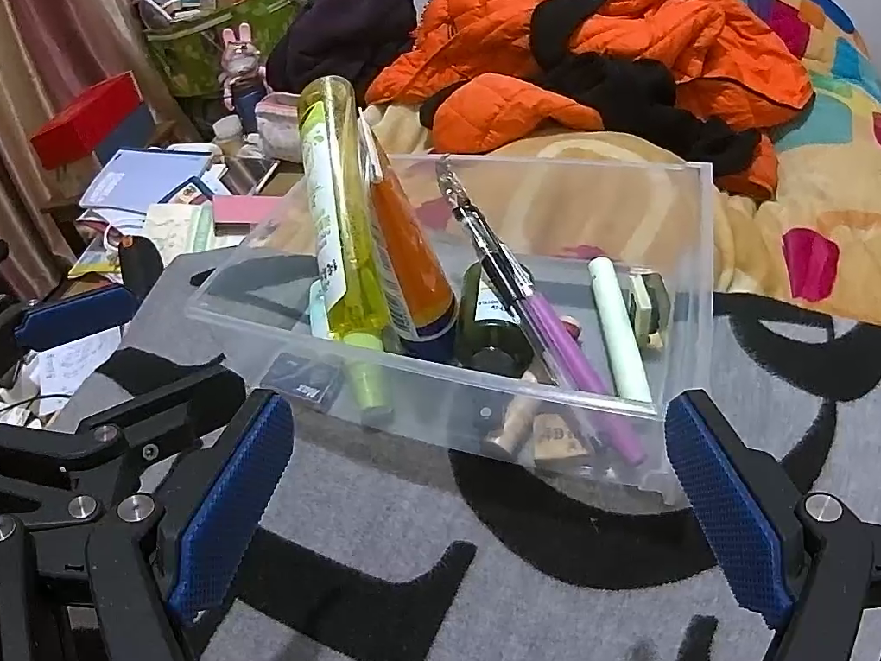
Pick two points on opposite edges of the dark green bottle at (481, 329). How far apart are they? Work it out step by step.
Actual span ≈ 3.3 cm
Opposite edges: (454, 347), (508, 313)
Span in pixels = √((508 - 454)² + (347 - 313)²) = 64 px
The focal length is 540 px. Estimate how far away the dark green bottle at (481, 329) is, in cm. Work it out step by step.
Distance from the camera = focal length · actual span / span in pixels = 540 · 3.3 / 64 = 27.8 cm
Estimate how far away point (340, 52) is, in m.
1.023
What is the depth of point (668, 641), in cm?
16.7
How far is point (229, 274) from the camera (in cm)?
28.8
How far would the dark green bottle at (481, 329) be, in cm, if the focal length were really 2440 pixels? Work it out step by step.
Distance from the camera = focal length · actual span / span in pixels = 2440 · 3.3 / 64 = 125.8 cm
